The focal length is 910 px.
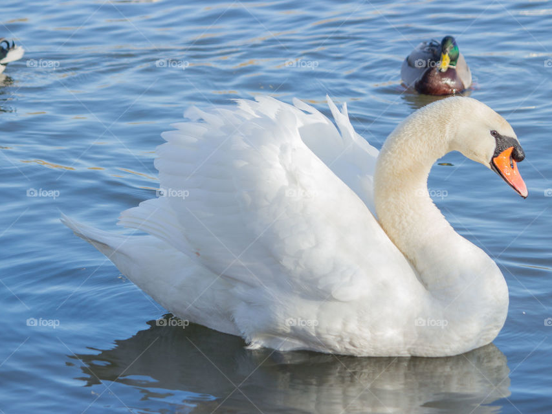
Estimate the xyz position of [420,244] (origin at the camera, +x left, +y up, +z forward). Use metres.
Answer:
(-0.88, -0.23, 5.54)

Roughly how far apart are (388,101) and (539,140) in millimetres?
2270

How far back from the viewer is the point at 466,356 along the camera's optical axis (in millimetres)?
5686

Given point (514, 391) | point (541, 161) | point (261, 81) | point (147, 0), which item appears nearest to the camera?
point (514, 391)

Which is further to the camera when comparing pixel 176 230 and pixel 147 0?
pixel 147 0

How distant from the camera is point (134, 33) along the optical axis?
13.3 m

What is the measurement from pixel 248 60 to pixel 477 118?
6866 mm

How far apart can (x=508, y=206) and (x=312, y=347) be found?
2.71 metres

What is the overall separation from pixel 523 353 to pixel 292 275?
1.58m

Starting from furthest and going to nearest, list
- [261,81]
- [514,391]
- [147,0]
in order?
[147,0] > [261,81] > [514,391]

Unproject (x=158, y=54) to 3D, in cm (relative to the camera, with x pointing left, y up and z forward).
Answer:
(157, 204, 1221)

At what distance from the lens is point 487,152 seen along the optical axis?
17.5ft

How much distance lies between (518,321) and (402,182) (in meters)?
1.36

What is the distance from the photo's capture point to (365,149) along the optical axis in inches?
241

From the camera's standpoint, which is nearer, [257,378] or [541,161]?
[257,378]

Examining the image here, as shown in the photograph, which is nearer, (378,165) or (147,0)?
(378,165)

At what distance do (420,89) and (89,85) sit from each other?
4134 mm

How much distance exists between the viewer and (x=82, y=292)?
21.6ft

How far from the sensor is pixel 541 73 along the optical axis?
35.3 feet

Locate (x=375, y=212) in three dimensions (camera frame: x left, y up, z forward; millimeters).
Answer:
(-639, -35, 5823)

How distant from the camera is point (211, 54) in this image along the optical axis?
12201 millimetres

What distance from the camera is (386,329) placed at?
5339 millimetres

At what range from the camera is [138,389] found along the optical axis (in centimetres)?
546
